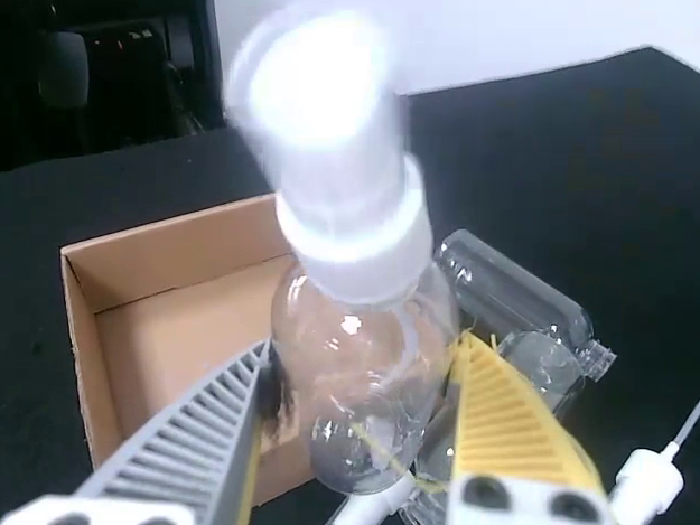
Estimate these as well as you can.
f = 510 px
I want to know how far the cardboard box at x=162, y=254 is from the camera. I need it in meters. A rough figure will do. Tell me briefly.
The estimated depth of the cardboard box at x=162, y=254 from the camera is 0.31 m.

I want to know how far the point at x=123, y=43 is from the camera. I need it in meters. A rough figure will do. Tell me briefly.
The estimated depth of the point at x=123, y=43 from the camera is 1.55 m.

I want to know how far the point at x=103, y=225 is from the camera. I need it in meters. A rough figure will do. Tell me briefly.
The estimated depth of the point at x=103, y=225 from the camera is 0.39 m.

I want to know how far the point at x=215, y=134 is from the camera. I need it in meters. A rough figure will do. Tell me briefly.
The estimated depth of the point at x=215, y=134 from the camera is 0.49 m.

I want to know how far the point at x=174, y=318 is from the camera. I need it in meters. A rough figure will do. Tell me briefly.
The estimated depth of the point at x=174, y=318 from the camera is 0.32 m.

